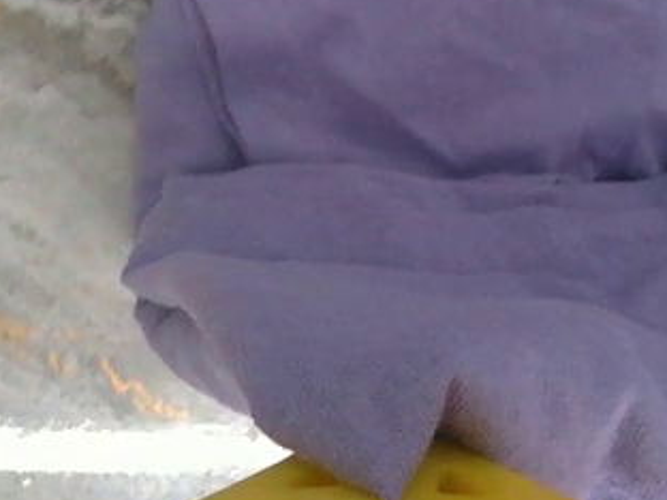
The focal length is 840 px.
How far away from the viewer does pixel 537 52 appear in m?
0.26

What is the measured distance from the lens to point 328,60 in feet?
0.79

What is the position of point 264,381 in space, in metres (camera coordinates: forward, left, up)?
(0.090, 0.007, -0.014)

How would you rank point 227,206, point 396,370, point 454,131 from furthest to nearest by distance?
point 454,131
point 227,206
point 396,370

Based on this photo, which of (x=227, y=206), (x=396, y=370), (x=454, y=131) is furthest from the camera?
(x=454, y=131)

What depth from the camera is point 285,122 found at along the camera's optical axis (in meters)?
0.24

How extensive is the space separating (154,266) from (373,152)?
0.08m

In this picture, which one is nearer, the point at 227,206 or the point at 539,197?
the point at 227,206

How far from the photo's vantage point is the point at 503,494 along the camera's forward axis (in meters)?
0.08

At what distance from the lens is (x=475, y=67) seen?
0.835 ft

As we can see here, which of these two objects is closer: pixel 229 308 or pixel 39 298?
pixel 229 308

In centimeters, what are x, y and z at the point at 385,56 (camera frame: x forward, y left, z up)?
(24.6, -1.6, 5.8)

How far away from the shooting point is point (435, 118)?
0.25 m

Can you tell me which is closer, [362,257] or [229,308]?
[229,308]

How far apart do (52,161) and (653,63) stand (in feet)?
0.62

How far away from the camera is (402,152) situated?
10.05 inches

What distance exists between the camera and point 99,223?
0.796 feet

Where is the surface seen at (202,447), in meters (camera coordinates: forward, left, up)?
(0.270, 0.041, -0.061)

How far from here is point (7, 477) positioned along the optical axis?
0.26m

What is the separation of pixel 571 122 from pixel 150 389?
15.6 cm

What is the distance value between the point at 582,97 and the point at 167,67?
0.13m

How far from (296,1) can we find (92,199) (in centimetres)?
8.1

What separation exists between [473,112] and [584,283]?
62 millimetres
